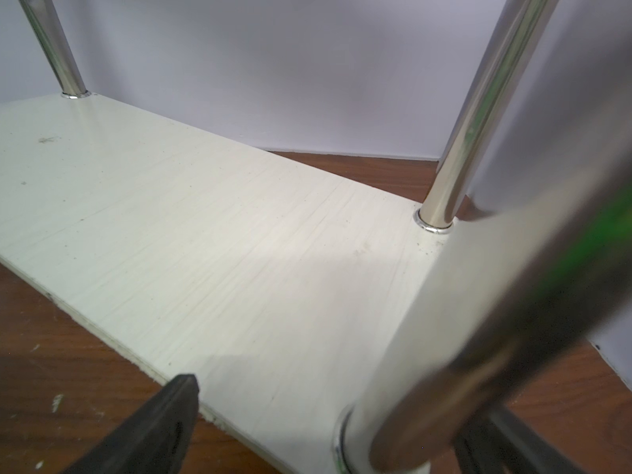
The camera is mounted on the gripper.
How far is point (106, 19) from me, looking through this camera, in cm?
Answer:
The camera is 31.7 centimetres from point (106, 19).
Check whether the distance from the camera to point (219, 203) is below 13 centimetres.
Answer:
no
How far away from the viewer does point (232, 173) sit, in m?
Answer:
Depth: 0.234 metres.
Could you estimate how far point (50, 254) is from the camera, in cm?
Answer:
Somewhere near 15.5 centimetres.
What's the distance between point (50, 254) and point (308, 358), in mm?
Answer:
Roughly 167 millimetres.
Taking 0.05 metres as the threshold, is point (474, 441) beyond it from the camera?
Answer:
yes
